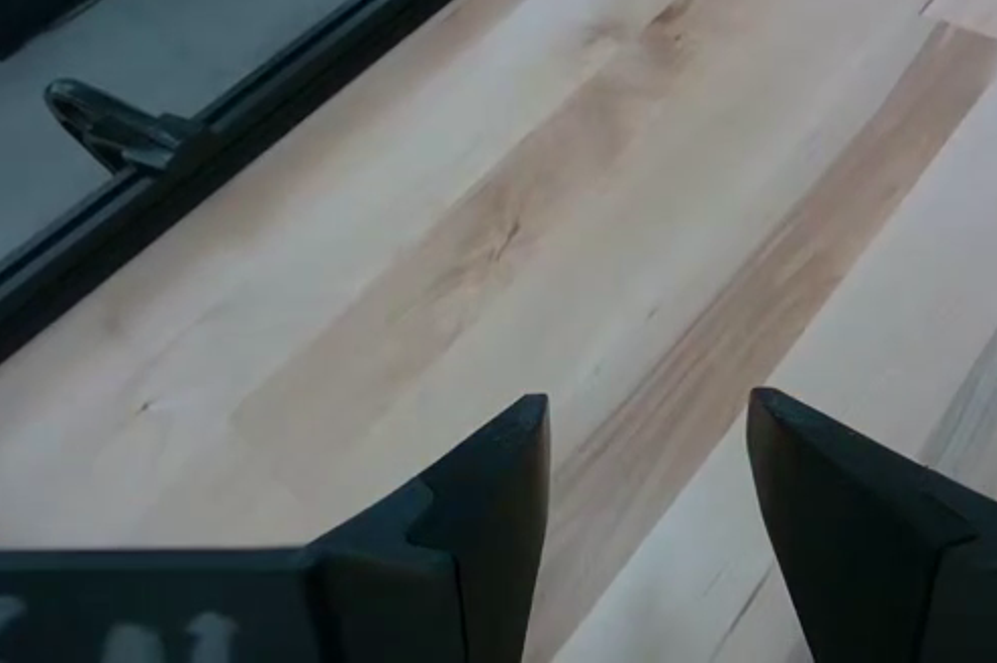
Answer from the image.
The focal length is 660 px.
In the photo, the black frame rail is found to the left of the gripper.
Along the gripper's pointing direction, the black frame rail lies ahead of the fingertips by 5 in.
